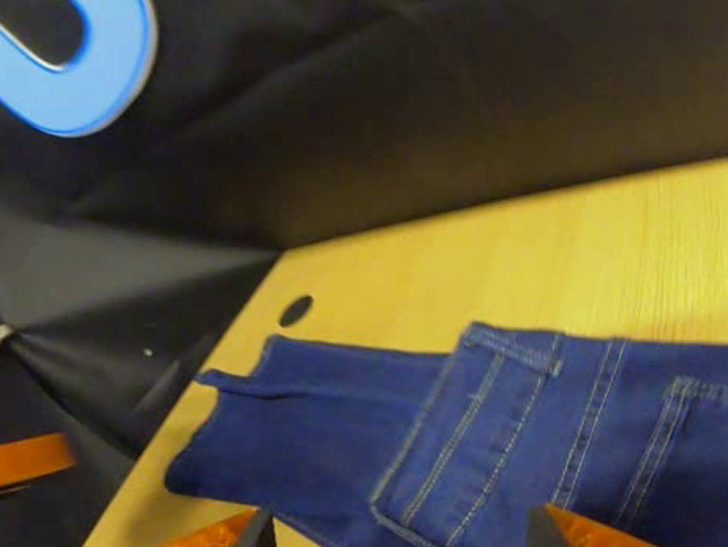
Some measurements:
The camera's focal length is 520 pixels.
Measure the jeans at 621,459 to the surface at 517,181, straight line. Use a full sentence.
A string stretched from the jeans at 621,459 to the surface at 517,181 would measure 281 mm.
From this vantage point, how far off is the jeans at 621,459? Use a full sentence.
From the viewpoint of this photo, the jeans at 621,459 is 225 mm away.
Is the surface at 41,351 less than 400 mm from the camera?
no
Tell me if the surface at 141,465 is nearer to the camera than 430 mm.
no
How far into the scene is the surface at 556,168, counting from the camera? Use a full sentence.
The depth of the surface at 556,168 is 390 mm.
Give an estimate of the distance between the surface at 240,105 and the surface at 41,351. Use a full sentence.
The surface at 240,105 and the surface at 41,351 sit about 763 mm from each other.
